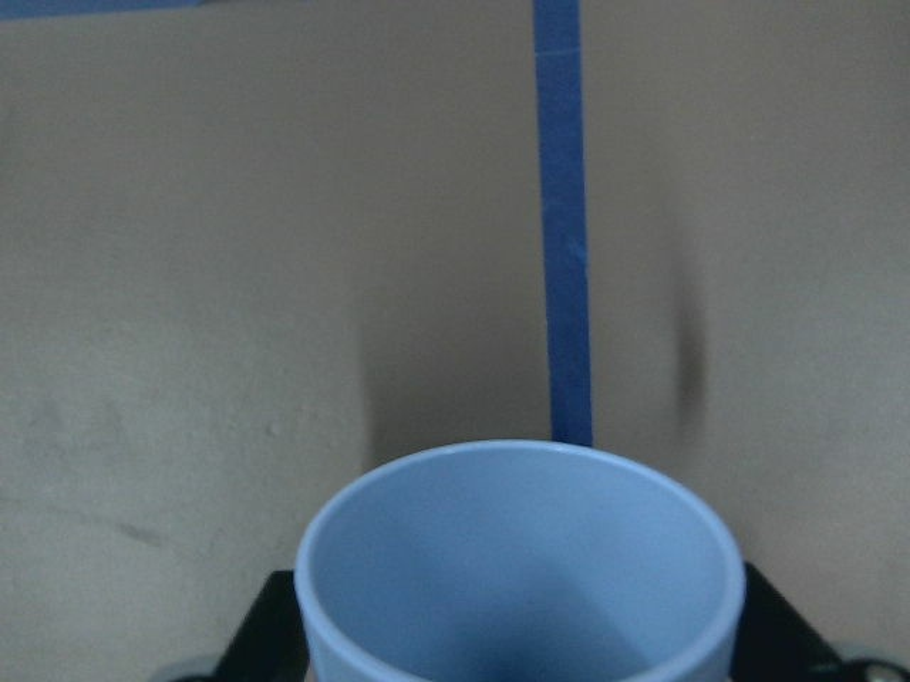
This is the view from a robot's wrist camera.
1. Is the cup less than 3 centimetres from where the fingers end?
yes
